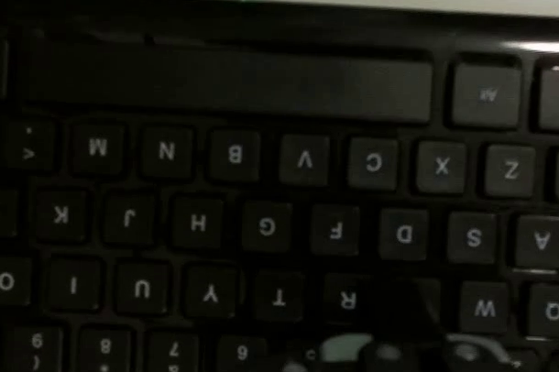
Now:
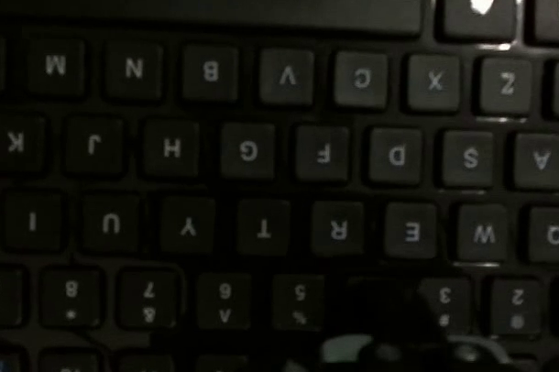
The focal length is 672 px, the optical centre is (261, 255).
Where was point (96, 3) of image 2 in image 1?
[135, 92]
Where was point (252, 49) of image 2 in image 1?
[273, 134]
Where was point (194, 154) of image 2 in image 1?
[218, 228]
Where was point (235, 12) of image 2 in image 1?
[258, 101]
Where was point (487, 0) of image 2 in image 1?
[495, 91]
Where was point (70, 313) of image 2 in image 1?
[103, 368]
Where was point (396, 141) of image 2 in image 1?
[404, 220]
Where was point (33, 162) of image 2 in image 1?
[76, 232]
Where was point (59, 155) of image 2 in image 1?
[98, 226]
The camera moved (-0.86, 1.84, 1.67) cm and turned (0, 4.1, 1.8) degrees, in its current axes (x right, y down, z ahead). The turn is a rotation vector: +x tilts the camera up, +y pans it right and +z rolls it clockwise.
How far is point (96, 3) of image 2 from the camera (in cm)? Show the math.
Match in image 1: (135, 92)
Lens distortion: small
With the camera's turn undone = (135, 92) rotated by (0, -4.1, -1.8) degrees = (79, 94)
Disparity in y = 94 - 3 = 91 px
Pixels from centre = 94 - 255 = -161 px
Depth = (focal length · move down - pixels from centre · move ahead) / disparity = (672 · 1.84 - (-161) · 1.67) / 91 = (1236.48 - (-268.87)) / 91 = 1505.35 / 91 = 16.5 cm
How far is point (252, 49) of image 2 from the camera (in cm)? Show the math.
Match in image 1: (273, 134)
Lens distortion: small
With the camera's turn undone = (273, 134) rotated by (0, -4.1, -1.8) degrees = (221, 134)
Disparity in y = 134 - 49 = 85 px
Pixels from centre = 134 - 255 = -121 px
Depth = (focal length · move down - pixels from centre · move ahead) / disparity = (672 · 1.84 - (-121) · 1.67) / 85 = (1236.48 - (-202.07)) / 85 = 1438.55 / 85 = 16.9 cm
